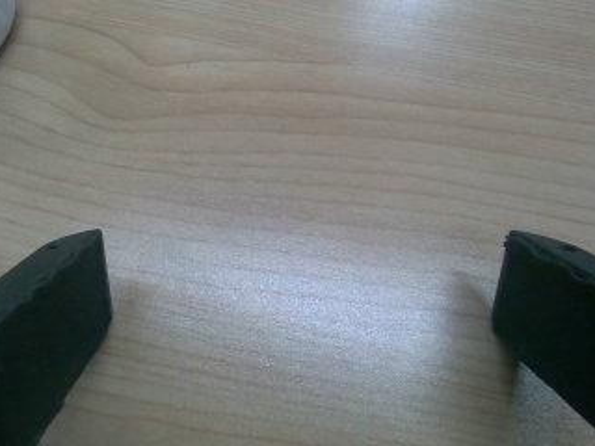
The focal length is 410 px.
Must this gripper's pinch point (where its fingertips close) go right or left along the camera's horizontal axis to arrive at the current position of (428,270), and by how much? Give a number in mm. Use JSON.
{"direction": "right", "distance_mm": 34}

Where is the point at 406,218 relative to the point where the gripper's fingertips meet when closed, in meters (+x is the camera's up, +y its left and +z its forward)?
(0.008, -0.030, 0.000)

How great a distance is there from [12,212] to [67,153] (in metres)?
0.023

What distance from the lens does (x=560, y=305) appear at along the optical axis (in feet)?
0.238

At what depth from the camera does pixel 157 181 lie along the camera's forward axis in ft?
0.369

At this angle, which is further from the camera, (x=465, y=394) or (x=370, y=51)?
(x=370, y=51)

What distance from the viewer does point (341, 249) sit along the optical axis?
0.107 metres

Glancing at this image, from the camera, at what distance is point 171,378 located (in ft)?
0.295

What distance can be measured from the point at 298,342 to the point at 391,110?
78 millimetres

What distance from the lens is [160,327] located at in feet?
0.310

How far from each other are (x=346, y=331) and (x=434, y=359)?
0.021m

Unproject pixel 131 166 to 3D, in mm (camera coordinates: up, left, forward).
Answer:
(17, 48, 114)

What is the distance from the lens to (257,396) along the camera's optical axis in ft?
0.295

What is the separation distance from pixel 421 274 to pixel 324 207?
3.1 cm

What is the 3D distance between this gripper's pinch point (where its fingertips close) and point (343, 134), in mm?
38

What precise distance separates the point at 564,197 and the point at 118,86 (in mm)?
139

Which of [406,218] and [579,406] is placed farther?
[406,218]

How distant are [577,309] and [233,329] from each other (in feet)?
0.221

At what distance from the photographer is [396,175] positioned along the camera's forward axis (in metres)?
0.119

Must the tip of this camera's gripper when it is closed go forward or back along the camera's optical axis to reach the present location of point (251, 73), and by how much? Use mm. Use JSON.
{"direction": "forward", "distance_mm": 21}

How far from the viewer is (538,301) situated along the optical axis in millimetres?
77

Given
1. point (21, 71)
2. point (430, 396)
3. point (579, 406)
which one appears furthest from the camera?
point (21, 71)

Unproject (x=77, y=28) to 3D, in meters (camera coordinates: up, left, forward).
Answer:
(0.070, 0.079, 0.138)

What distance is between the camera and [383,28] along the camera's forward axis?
0.483 ft

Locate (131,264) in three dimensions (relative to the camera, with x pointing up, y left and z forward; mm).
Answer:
(-11, 43, 101)

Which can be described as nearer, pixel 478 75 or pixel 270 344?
pixel 270 344

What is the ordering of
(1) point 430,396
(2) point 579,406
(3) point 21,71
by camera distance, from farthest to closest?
(3) point 21,71
(1) point 430,396
(2) point 579,406
